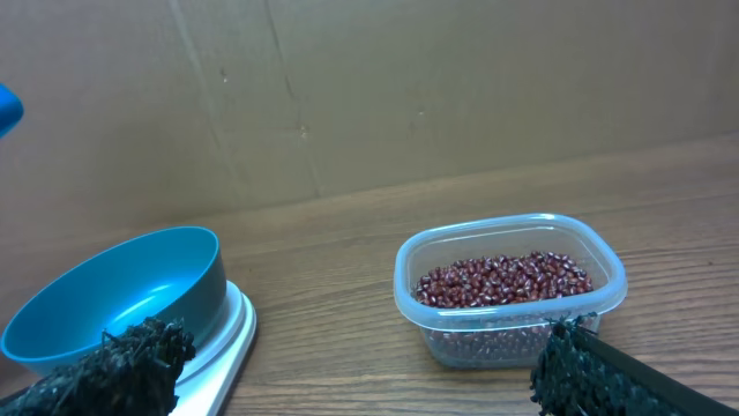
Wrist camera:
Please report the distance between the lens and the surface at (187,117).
About 610 millimeters.

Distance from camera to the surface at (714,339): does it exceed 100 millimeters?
Yes.

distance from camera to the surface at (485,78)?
About 550 millimeters.

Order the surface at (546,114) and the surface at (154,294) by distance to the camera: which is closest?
The surface at (154,294).

